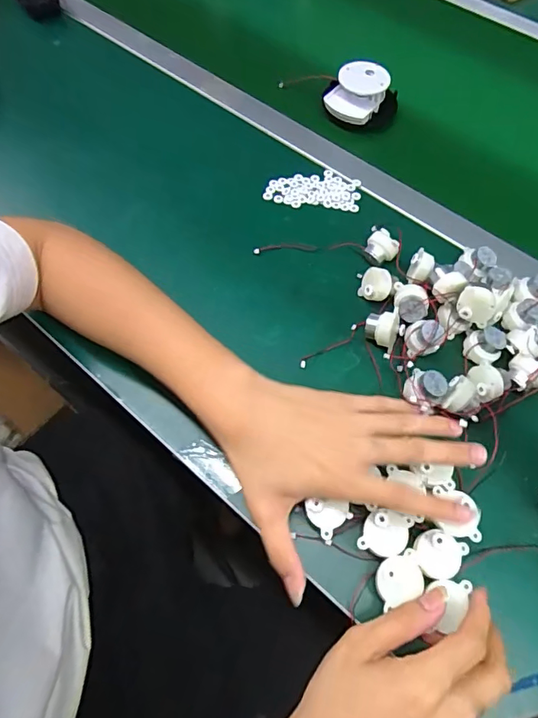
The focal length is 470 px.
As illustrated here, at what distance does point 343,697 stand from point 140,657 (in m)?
0.28

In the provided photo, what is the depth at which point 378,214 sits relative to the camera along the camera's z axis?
1.666 feet

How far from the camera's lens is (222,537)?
52.2 centimetres

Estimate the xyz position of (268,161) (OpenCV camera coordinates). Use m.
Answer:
(0.000, -0.240, 0.544)

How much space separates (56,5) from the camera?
0.67 metres

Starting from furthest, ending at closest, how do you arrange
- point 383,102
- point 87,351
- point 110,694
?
point 383,102
point 110,694
point 87,351

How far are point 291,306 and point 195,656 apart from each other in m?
0.36

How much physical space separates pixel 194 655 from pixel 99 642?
0.09 metres

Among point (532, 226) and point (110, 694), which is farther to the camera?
point (532, 226)

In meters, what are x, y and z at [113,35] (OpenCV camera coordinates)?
(-0.228, -0.477, 0.658)

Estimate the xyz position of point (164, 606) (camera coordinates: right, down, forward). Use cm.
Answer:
(-10.4, 24.6, 50.7)

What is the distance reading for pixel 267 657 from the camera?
1.634ft

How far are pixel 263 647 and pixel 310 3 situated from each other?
108.2 cm

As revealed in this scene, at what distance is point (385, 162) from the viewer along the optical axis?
0.59 meters

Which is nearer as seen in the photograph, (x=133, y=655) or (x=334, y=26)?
(x=133, y=655)

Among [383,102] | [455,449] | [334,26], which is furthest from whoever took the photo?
[334,26]

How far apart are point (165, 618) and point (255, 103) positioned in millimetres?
612

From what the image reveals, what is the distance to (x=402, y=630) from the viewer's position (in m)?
0.32

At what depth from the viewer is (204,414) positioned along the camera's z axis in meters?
0.35

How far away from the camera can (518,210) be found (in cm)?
60.5

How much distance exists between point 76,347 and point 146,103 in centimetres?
35.6

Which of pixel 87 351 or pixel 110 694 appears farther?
pixel 110 694

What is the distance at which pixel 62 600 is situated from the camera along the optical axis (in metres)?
0.43
